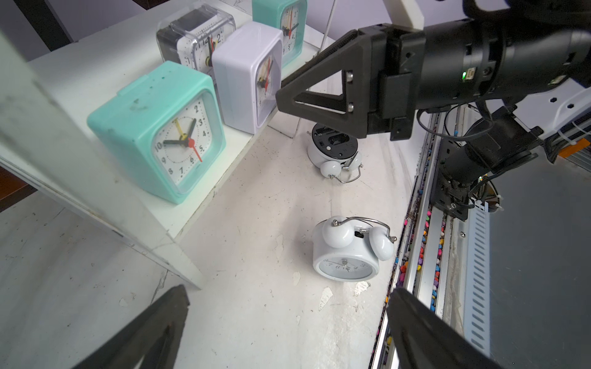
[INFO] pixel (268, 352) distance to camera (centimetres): 24.6
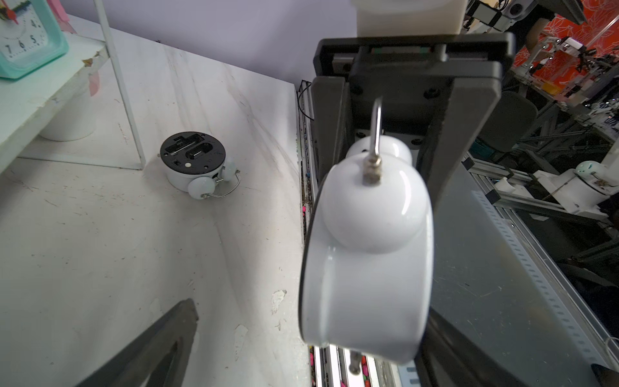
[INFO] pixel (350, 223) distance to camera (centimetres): 6.8
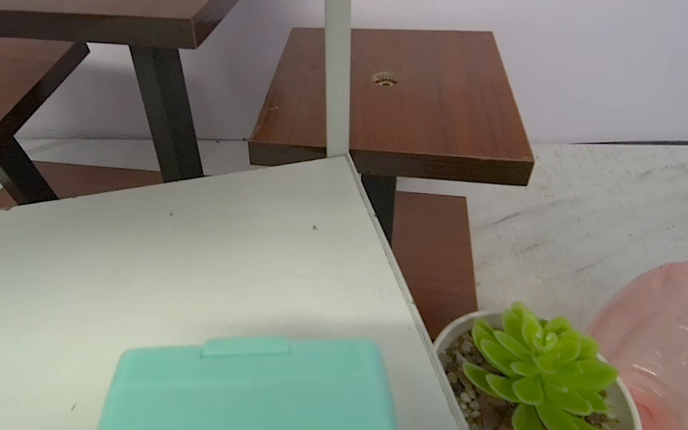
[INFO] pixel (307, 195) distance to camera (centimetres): 24.1
